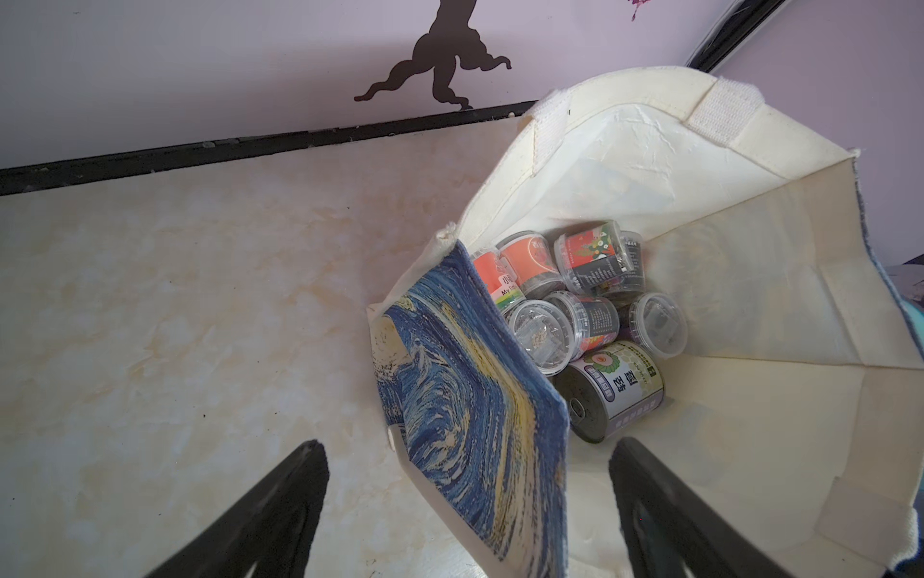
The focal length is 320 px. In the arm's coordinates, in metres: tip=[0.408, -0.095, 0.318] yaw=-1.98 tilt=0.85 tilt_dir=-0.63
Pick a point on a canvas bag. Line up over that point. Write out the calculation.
Canvas bag: pixel (749, 251)
Where the gripper would land: (403, 422)
Error right in the picture ≈ 0.302 m
Error up in the picture ≈ 0.142 m
Picture right, in the arm's axes = (cos(yaw), sin(yaw)) = (cos(-1.98), sin(-1.98)) = (-0.398, -0.917)
Picture up, in the arm's axes = (-sin(yaw), cos(yaw)) = (0.917, -0.398)
Move = error right × picture right + error up × picture up = 0.302 × (-0.398, -0.917) + 0.142 × (0.917, -0.398) = (0.010, -0.333) m
Goal = tip + move = (0.408, -0.095) + (0.010, -0.333) = (0.418, -0.428) m
Distance to move = √(0.010² + (-0.333)²) = 0.333 m
Already lined up (within 0.02 m)? 0.333 ≥ 0.02, so no
